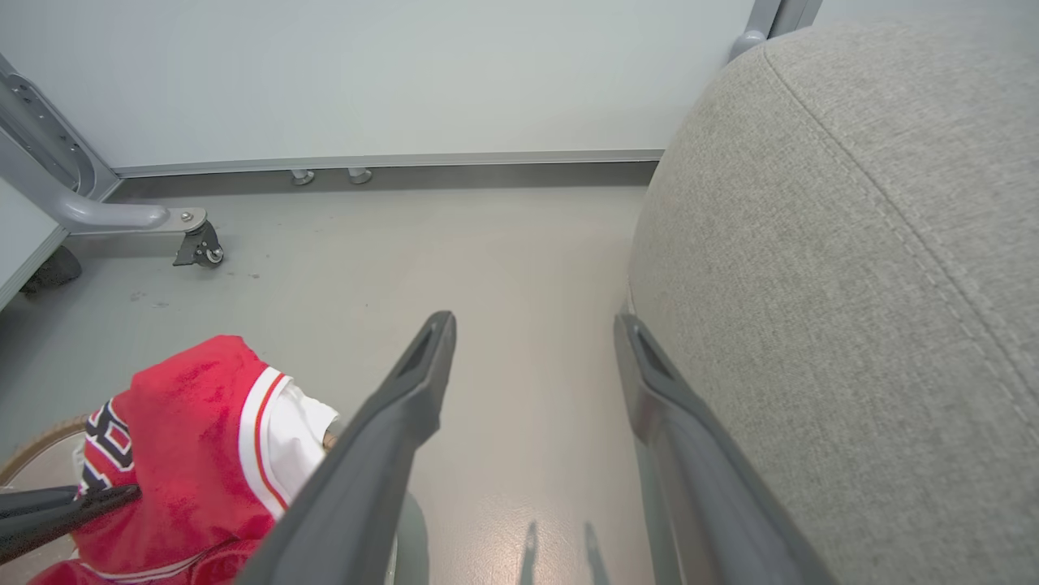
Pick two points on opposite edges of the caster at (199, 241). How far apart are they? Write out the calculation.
Physical size ≈ 5.5 cm
Edges: (198, 264), (200, 225)
Size in the image = √((200 − 198)² + (264 − 225)²) = 39 px
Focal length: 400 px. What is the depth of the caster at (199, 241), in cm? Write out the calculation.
Distance = focal length × physical size ÷ size in the image = 400 × 5.5 ÷ 39 = 56.4 cm
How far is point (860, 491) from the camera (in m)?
0.123
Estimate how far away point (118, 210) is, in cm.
52.9
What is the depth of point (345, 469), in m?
0.066
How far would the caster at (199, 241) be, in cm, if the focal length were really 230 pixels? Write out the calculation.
Distance = focal length × physical size ÷ size in the image = 230 × 5.5 ÷ 39 = 32.4 cm
